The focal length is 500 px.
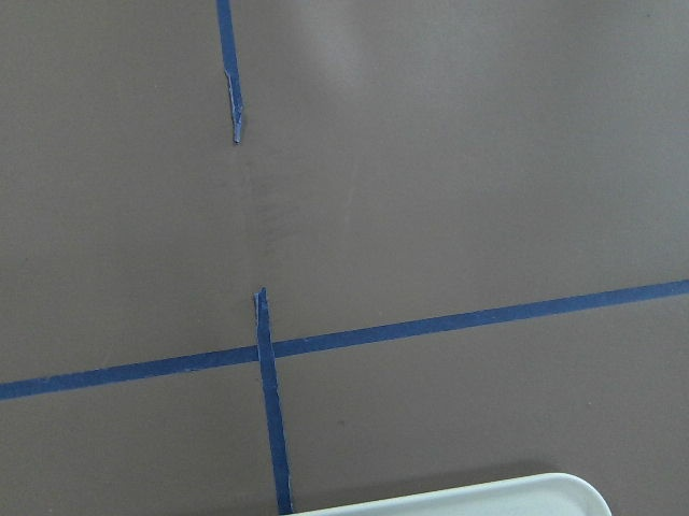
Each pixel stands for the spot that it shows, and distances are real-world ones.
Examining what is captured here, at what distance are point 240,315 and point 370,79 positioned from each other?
20.0cm

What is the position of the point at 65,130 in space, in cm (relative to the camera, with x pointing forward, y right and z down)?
(34.7, -19.5, -9.1)

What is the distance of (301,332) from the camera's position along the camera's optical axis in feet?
1.074

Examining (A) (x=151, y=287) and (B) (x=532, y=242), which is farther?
(B) (x=532, y=242)

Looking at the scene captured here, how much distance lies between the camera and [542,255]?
0.354 metres

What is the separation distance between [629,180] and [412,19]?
0.206m

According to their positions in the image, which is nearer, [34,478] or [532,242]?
[34,478]

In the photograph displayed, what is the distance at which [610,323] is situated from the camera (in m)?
0.346

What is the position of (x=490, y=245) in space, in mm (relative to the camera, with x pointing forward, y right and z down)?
(353, 102, -11)

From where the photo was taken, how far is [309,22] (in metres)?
0.384

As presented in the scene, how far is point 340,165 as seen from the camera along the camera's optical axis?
358mm

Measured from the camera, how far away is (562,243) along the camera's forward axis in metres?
0.358

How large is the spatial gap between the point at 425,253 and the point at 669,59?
0.875 feet

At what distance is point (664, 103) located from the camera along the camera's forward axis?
0.393 m

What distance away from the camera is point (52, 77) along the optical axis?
35.6 centimetres

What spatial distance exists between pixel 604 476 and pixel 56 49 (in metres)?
0.478

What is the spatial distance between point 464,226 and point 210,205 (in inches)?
6.99

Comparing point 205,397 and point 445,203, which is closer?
point 205,397

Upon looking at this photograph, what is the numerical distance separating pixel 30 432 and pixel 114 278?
103mm

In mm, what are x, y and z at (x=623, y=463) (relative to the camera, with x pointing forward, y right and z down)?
(324, 181, 132)

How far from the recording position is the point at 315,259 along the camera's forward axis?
1.116 feet
